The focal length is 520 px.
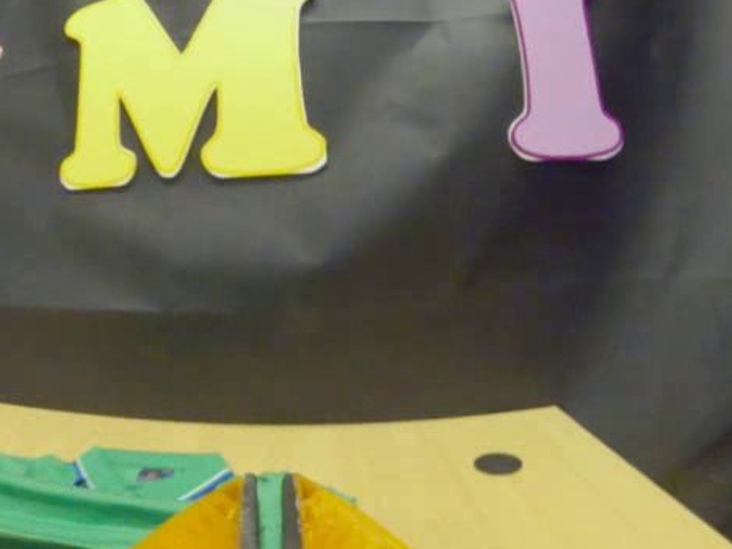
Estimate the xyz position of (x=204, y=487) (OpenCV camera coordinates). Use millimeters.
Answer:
(-150, 241, 436)

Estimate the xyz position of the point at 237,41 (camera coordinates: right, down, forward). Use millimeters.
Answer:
(-146, -323, 536)

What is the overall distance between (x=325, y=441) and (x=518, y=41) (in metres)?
0.588

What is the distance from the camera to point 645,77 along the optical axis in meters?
0.532

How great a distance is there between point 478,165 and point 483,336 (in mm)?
230

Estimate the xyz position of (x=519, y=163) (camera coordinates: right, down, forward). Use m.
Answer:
(0.181, -0.140, 0.547)

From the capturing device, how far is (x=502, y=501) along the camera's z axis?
43.2 cm

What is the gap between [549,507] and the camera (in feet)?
1.348

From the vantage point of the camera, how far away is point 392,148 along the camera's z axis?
544 millimetres

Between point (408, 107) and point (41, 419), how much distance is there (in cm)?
65.6

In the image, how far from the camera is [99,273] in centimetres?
55.1

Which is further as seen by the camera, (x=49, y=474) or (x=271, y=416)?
(x=271, y=416)

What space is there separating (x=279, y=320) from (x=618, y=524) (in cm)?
44.8

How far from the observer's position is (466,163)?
546mm

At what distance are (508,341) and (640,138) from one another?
33.5 cm

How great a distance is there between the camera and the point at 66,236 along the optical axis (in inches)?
21.47

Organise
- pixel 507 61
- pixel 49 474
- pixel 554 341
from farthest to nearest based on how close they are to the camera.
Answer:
pixel 554 341 → pixel 507 61 → pixel 49 474

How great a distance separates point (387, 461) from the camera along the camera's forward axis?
0.525 meters

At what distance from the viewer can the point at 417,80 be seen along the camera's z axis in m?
0.537

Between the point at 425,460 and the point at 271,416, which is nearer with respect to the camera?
the point at 425,460

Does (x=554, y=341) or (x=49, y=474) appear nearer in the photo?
(x=49, y=474)

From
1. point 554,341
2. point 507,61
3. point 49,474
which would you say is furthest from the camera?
point 554,341

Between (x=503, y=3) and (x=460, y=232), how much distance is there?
1.076 ft
